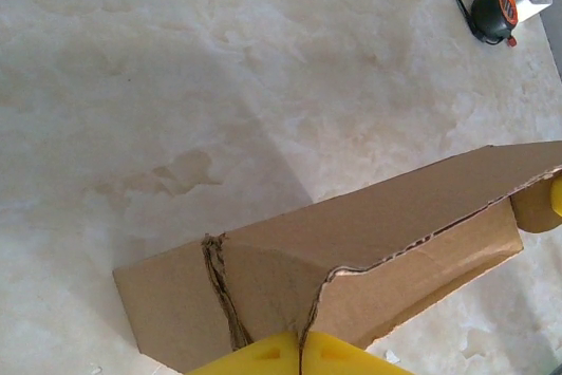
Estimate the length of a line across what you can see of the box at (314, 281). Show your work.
Physical span ≈ 22.3 cm
Endpoints: (136, 340), (549, 206)
Span in pixels = sqrt((549 - 136)^2 + (340 - 206)^2) = 434 px
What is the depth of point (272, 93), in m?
0.324
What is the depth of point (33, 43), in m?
0.240
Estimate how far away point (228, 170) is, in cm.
29.1
